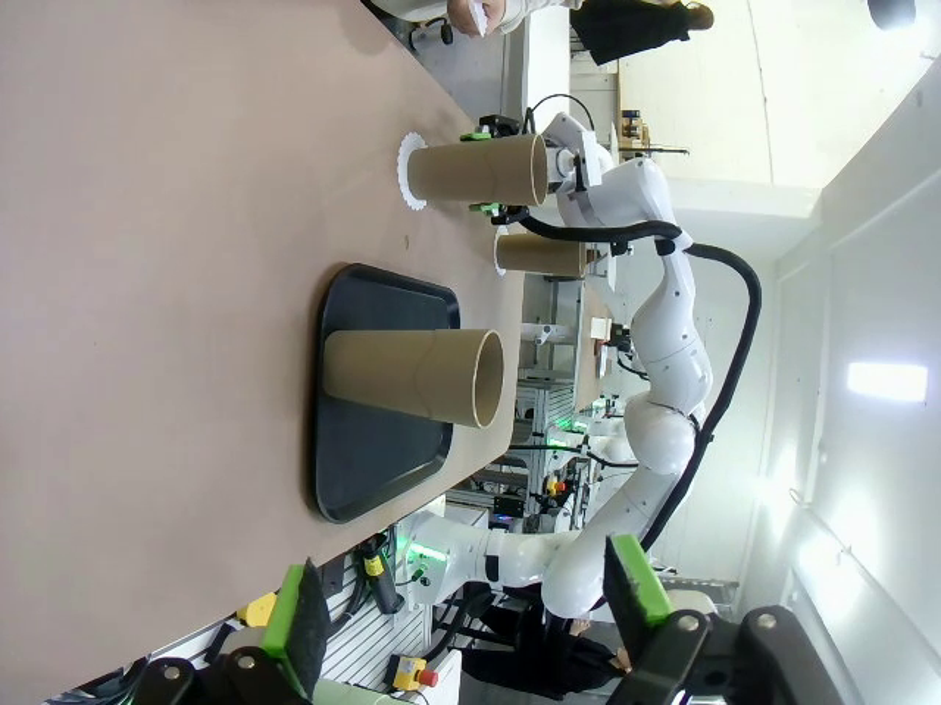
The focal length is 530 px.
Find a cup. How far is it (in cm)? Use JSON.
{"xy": [443, 375], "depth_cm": 42.7}
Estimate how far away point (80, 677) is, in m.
0.233
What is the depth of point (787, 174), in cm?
334.6
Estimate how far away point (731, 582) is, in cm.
415.9
